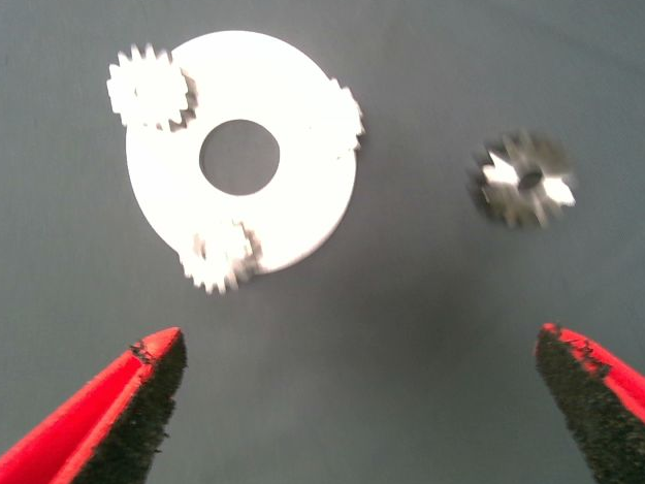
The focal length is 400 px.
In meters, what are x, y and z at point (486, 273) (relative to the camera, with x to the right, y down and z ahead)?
(0.107, 0.021, 0.256)

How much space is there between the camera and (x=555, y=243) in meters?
0.25

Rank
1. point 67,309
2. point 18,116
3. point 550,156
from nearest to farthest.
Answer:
point 550,156 → point 18,116 → point 67,309

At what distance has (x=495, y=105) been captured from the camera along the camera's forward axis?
236 millimetres

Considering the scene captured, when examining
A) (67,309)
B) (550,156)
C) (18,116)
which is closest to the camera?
(550,156)

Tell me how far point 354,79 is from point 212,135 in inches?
3.63

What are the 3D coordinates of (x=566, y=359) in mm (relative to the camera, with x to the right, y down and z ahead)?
(53, 26, 85)

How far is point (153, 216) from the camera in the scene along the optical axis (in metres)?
0.24

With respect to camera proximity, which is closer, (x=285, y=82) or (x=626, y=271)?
(x=285, y=82)

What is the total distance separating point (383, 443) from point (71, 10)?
342mm

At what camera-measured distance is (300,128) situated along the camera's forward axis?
234 mm

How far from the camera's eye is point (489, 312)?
261mm

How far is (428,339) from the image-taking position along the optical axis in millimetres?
266

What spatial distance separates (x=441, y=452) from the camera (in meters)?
0.28

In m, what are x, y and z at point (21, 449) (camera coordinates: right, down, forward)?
(-0.048, 0.033, 0.064)

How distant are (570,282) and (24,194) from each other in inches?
14.05

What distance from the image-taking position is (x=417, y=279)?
25.8 cm

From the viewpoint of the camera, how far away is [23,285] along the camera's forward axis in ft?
0.87

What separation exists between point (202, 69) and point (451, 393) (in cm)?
26.3

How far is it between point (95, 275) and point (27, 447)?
222mm

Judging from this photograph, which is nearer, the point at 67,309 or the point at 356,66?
the point at 356,66

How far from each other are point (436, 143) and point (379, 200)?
4.9 cm
